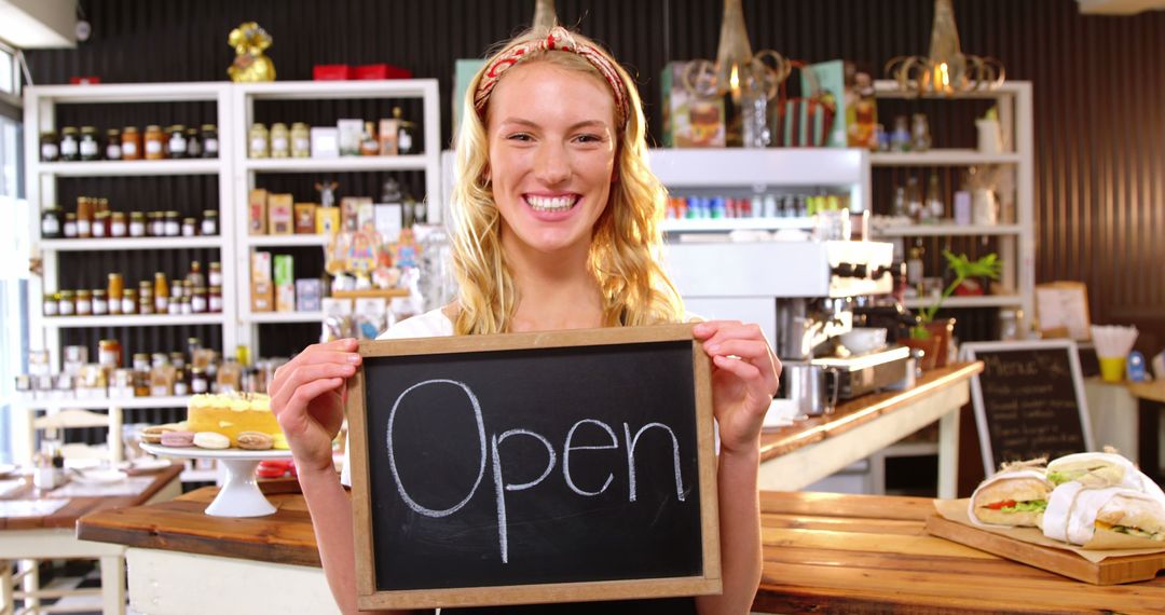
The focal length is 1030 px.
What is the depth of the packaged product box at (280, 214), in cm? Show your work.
Edges: (280, 193), (280, 235)
Physical span ≈ 21.4 cm
Span in pixels = 235 - 193 = 42 px
Distance = focal length · physical span / span in pixels = 1030 · 21.4 / 42 = 524.8 cm
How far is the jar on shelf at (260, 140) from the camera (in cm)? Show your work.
Edges: (259, 122), (258, 158)
Physical span ≈ 18.4 cm
Span in pixels = √((259 - 258)² + (158 - 122)²) = 36 px
Distance = focal length · physical span / span in pixels = 1030 · 18.4 / 36 = 526.4 cm
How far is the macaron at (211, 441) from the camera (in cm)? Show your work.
Edges: (192, 440), (230, 442)
Physical span ≈ 8.1 cm
Span in pixels = √((230 - 192)² + (442 - 440)²) = 38 px
Distance = focal length · physical span / span in pixels = 1030 · 8.1 / 38 = 219.6 cm
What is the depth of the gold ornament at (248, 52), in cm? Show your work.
Edges: (251, 21), (251, 82)
Physical span ≈ 32.1 cm
Span in pixels = 82 - 21 = 61 px
Distance = focal length · physical span / span in pixels = 1030 · 32.1 / 61 = 542.0 cm
